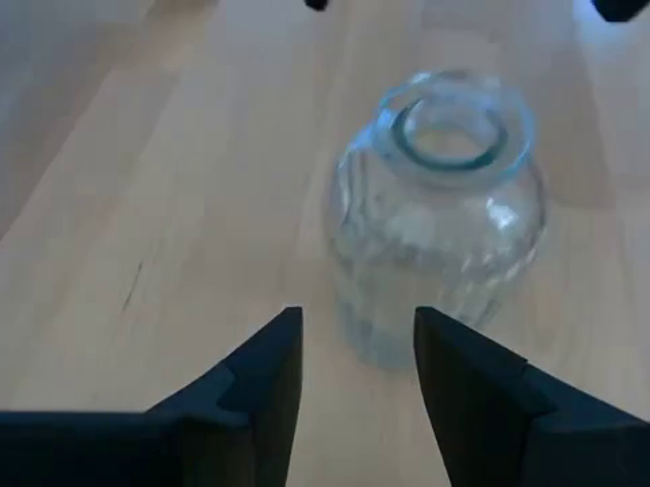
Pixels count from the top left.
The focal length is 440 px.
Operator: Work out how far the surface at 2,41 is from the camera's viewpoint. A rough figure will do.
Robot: Roughly 285 millimetres from the viewpoint.
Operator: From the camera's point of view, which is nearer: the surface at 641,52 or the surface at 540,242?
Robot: The surface at 540,242 is in front.
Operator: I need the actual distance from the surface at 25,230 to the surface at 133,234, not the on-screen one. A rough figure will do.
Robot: Somewhere around 54 millimetres.
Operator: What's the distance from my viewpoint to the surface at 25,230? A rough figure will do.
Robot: Roughly 203 millimetres from the viewpoint.
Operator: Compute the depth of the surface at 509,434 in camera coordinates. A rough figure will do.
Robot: About 64 millimetres.
